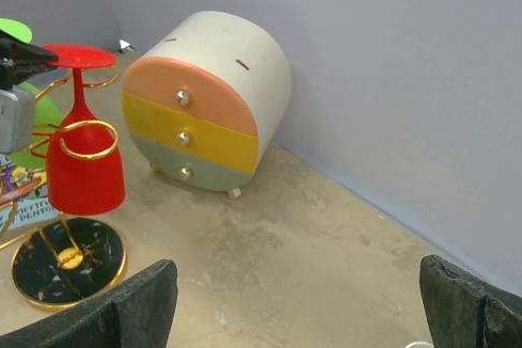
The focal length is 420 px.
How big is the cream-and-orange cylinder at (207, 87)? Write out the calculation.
Actual size ≈ 28.4 cm
Edge pixels: (163, 172), (244, 19)
Size in the image = √((244 − 163)² + (172 − 19)²) = 173 px
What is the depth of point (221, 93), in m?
0.57
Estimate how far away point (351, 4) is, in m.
0.62
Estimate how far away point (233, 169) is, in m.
0.67
